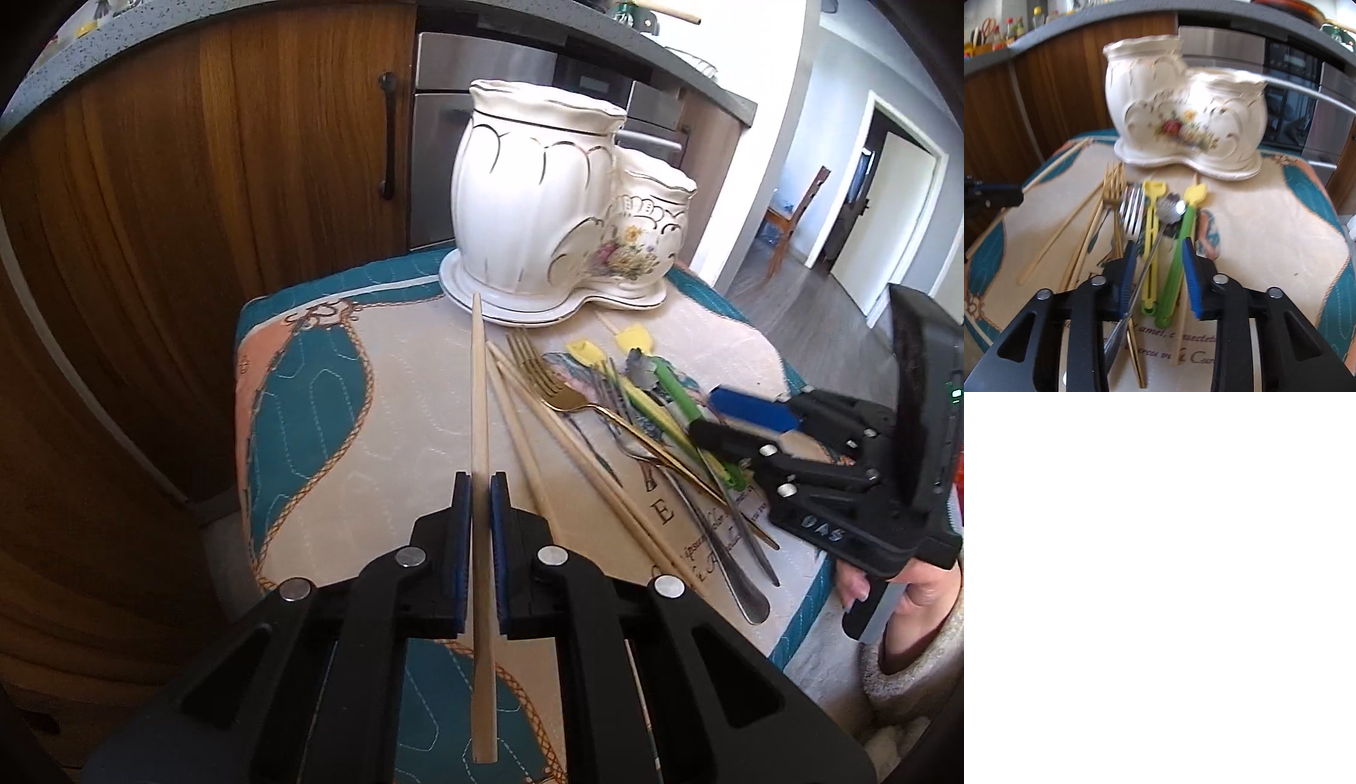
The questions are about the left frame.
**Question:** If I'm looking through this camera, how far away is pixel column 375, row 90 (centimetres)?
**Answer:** 27.1 centimetres

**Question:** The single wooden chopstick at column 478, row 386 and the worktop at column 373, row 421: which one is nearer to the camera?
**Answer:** the single wooden chopstick

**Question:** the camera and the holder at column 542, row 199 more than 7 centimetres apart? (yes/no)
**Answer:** yes

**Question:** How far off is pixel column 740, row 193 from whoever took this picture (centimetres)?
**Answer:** 78.7 centimetres

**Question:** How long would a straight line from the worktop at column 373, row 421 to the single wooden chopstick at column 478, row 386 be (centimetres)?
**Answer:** 6.5 centimetres

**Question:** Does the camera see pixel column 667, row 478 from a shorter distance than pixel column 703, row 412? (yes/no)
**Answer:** yes

